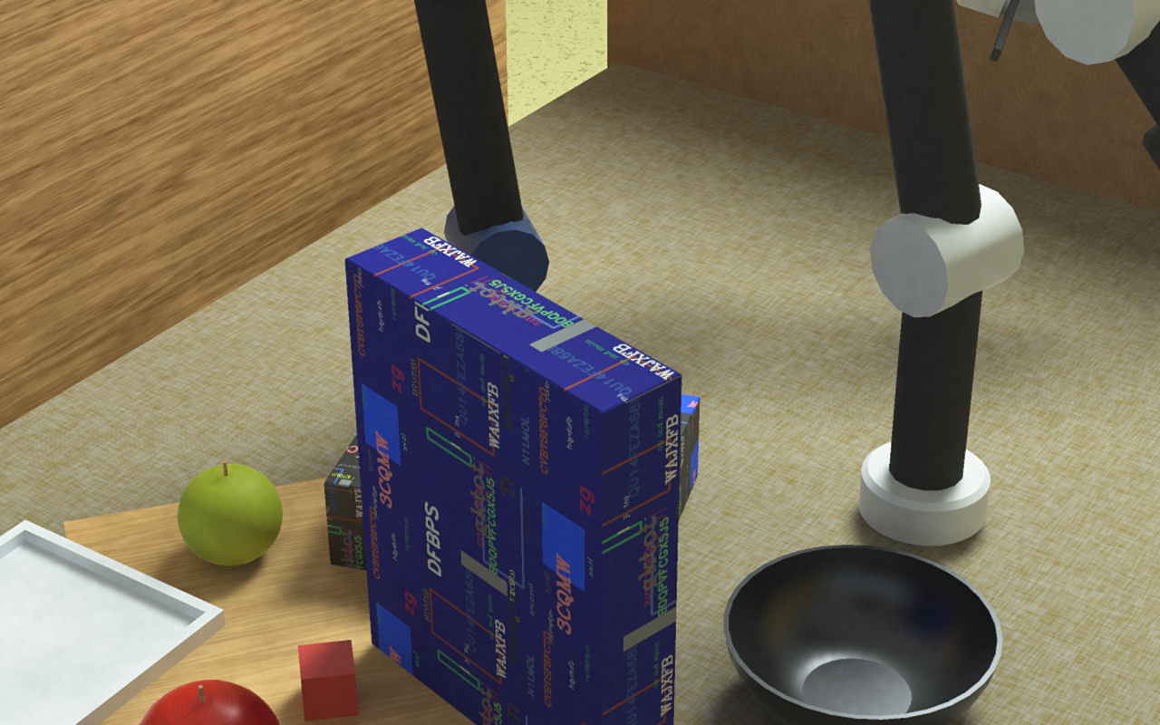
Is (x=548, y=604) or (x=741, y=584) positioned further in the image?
(x=741, y=584)

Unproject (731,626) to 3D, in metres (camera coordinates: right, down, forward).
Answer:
(0.089, 0.155, 1.280)

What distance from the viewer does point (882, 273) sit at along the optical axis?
1349mm

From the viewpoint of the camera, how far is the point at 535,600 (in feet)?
3.845

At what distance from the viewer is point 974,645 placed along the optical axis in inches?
50.61

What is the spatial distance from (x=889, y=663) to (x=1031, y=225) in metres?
0.597

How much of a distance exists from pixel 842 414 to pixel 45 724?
0.600 meters

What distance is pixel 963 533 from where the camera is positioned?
1417mm

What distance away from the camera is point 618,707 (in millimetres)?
1169

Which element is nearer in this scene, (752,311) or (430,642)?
(430,642)

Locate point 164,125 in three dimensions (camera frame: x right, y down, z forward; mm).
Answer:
(-344, -196, 1807)

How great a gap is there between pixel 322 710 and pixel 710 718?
0.227 metres

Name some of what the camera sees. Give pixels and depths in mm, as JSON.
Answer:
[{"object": "box", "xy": [513, 493], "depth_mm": 1150}, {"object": "cube", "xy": [328, 680], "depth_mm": 1264}]

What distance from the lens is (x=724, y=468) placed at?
1.499m

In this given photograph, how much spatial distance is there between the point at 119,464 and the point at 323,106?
56.3cm

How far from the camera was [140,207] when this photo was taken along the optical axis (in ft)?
5.946

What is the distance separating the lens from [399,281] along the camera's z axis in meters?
1.173
